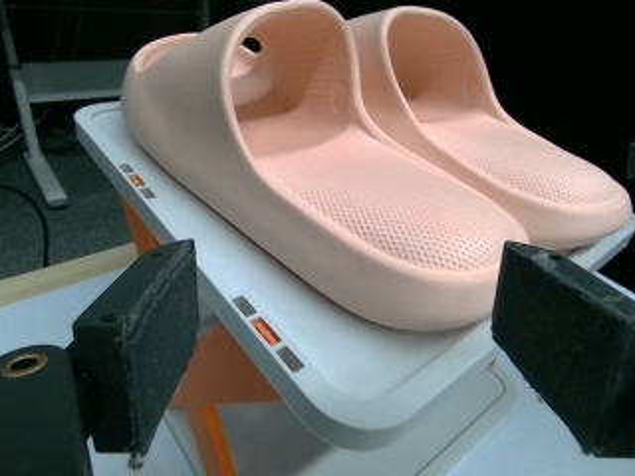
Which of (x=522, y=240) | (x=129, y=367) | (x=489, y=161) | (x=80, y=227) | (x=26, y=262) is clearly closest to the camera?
(x=129, y=367)

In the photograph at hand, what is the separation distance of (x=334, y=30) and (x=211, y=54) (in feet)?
0.22

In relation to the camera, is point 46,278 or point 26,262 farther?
point 26,262

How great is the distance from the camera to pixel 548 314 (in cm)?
8.1

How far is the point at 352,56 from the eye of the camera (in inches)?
8.41

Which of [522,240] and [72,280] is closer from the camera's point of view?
[522,240]

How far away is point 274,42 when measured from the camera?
0.24 meters

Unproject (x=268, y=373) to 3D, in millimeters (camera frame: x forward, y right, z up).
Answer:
(137, -16, -43)

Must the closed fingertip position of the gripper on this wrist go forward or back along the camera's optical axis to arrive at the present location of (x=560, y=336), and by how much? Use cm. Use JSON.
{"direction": "back", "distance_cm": 3.5}

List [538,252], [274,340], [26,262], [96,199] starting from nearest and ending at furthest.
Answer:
[538,252] < [274,340] < [26,262] < [96,199]

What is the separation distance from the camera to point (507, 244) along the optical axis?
0.09 meters

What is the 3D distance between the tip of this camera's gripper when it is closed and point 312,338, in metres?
0.04

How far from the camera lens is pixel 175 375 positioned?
8.4cm

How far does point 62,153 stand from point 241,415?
193.3 cm

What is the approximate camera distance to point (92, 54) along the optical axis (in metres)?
1.84

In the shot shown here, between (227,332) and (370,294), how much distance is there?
58 mm

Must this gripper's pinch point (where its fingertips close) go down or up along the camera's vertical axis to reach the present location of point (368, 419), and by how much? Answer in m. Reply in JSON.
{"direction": "down", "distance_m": 0.044}

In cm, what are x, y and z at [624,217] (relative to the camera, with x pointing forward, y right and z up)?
(19.8, 14.0, 1.0)

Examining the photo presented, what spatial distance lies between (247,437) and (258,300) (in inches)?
6.63

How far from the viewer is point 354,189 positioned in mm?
166

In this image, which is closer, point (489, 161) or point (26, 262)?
point (489, 161)

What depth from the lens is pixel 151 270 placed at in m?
0.08

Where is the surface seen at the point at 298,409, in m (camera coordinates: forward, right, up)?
(0.129, -0.006, -0.051)

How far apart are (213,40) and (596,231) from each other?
18.5 cm

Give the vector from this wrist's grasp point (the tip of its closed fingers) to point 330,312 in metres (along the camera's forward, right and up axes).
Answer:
(0.043, -0.003, -0.019)

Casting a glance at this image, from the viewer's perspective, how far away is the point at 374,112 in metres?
0.24

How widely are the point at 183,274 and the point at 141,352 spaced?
0.02m
